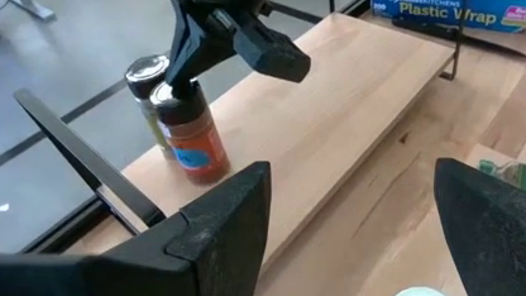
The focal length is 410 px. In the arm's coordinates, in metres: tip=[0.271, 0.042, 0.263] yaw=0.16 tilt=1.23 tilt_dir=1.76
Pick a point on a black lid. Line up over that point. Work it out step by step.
Black lid: at (147, 68)
Where the gripper would land: below the picture
Error right in the picture: about -0.173 m
Error up in the picture: about 0.242 m
Picture right, in the arm's axes = (cos(yaw), sin(yaw)) = (cos(0.16), sin(0.16)) = (0.987, 0.159)
Picture up, in the arm's axes = (-sin(yaw), cos(yaw)) = (-0.159, 0.987)
Move = error right * picture right + error up * picture up = -0.173 * (0.987, 0.159) + 0.242 * (-0.159, 0.987) = (-0.209, 0.211) m
Target = tip + move = (0.271, 0.042) + (-0.209, 0.211) = (0.062, 0.253) m
Distance to move = sqrt((-0.209)^2 + 0.211^2) = 0.297 m
Lined up before the move (within 0.02 m)? 0.297 >= 0.02, so no
